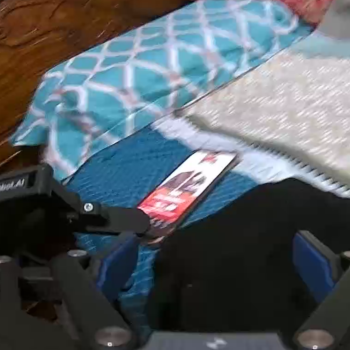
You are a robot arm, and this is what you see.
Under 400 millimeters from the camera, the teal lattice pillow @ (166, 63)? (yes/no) no
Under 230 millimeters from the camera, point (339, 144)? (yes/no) no
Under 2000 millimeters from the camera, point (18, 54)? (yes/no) yes
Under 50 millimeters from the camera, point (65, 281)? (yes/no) no
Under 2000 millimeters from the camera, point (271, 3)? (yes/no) yes
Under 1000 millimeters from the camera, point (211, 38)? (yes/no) yes
